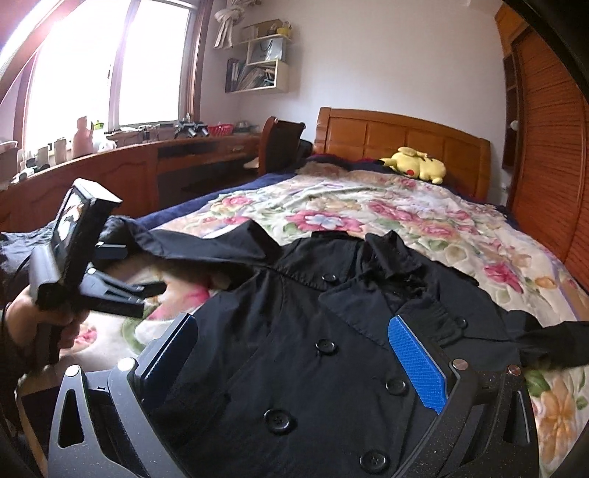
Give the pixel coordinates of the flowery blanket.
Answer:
(423, 220)

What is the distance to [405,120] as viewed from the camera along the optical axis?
1.310 m

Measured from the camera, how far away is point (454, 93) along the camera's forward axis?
1.111m

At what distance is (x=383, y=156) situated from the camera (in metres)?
1.420

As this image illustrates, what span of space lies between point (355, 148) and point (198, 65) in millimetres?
1466

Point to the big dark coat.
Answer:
[294, 331]

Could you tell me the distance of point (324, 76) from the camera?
4.627 ft

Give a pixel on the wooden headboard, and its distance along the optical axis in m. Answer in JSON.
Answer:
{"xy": [405, 135], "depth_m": 1.338}

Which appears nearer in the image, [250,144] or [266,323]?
[266,323]

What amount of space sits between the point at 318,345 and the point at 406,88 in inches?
72.21

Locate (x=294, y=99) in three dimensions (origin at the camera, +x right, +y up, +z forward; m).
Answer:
(0.008, 1.180, 1.551)

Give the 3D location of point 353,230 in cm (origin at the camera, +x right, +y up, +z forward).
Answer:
(11.5, 3.9, 44.2)

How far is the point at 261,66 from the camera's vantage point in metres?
1.500

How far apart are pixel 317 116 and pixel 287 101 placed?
0.280 metres

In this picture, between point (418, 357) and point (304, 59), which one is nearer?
point (418, 357)

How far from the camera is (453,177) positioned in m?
1.295

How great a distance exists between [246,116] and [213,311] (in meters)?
1.964

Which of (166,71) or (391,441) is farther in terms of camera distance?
(166,71)

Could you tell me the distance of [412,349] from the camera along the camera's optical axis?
0.273 ft

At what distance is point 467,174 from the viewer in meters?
1.249
